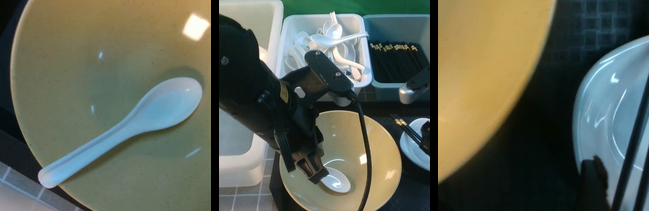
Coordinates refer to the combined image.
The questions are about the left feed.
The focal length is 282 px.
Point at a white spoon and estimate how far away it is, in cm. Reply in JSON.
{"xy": [138, 122], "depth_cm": 25.2}
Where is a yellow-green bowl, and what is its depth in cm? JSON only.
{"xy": [94, 46], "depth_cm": 24.7}
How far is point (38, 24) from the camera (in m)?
0.208
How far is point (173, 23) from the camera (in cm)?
25.7
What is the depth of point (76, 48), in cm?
23.6
